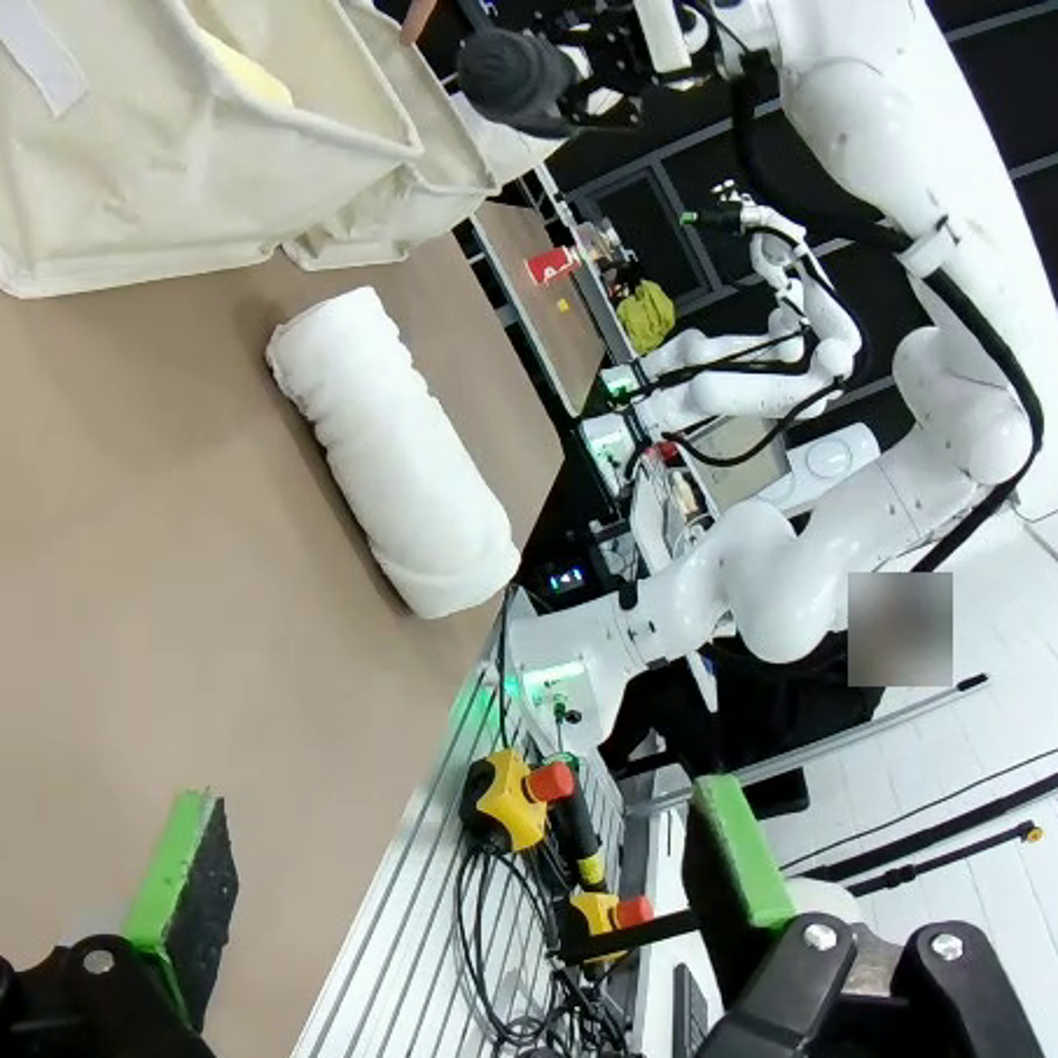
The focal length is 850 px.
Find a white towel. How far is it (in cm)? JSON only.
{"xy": [398, 451], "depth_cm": 49.5}
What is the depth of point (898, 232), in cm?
58.1
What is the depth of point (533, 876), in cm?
89.6
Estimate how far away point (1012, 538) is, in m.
3.605
